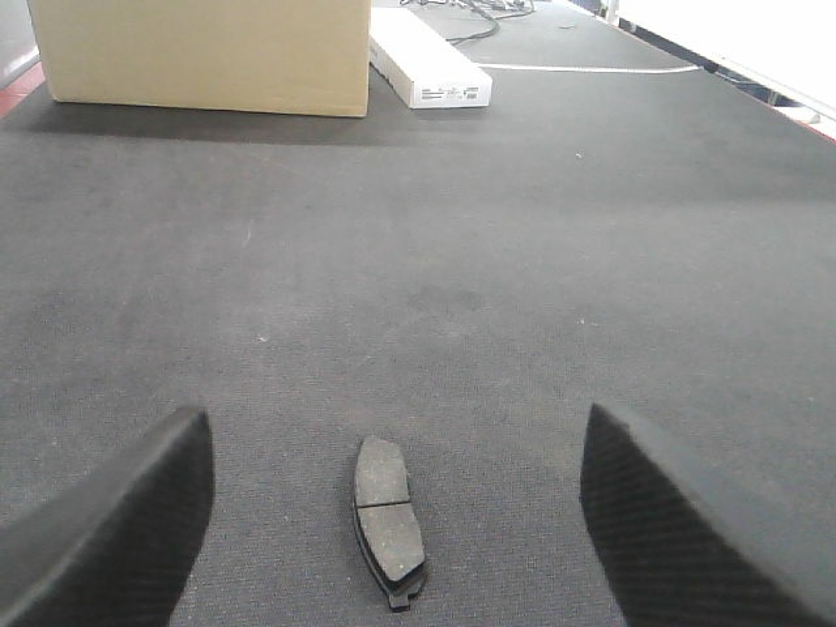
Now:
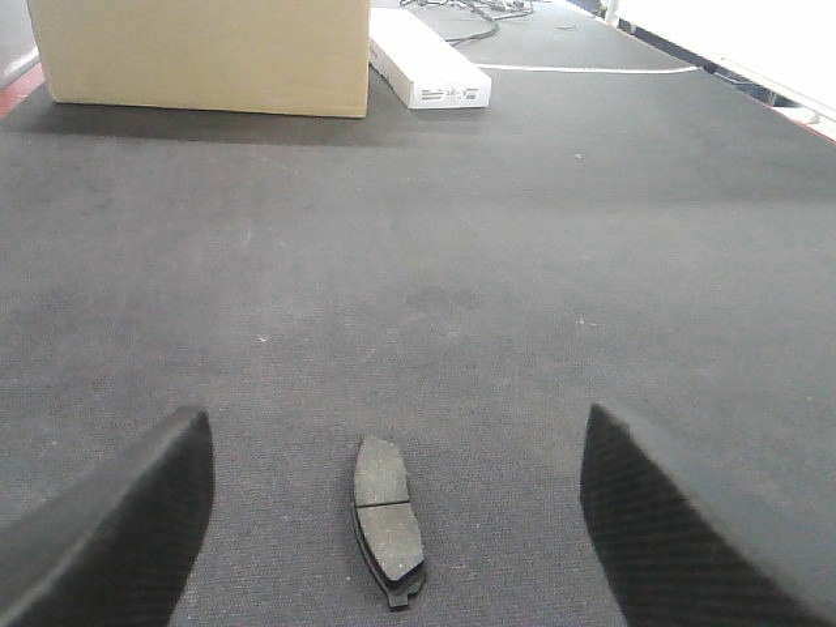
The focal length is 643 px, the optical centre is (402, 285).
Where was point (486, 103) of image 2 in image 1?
[487, 103]
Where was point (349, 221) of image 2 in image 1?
[349, 220]
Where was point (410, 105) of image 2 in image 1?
[411, 104]
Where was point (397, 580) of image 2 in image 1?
[398, 581]
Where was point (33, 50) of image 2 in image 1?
[33, 49]
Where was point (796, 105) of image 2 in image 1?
[797, 104]
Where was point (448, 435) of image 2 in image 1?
[449, 435]
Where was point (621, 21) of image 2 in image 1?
[621, 20]
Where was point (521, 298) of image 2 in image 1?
[522, 298]
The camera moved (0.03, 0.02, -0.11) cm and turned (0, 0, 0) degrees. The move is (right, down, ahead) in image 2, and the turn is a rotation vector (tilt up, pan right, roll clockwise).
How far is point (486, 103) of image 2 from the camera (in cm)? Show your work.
In image 1: (487, 103)
Lens distortion: small
Corrected for the turn = (487, 103) rotated by (0, 0, 0) degrees = (487, 103)
Parallax in x = 487 − 486 = 1 px, too small to triangulate
Depth by eye ≈ 106.5 cm
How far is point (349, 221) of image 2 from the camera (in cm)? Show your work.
In image 1: (349, 220)
Lens distortion: small
Corrected for the turn = (349, 220) rotated by (0, 0, 0) degrees = (349, 220)
Parallax in y = 220 − 221 = -1 px, too small to triangulate
Depth by eye ≈ 69.9 cm
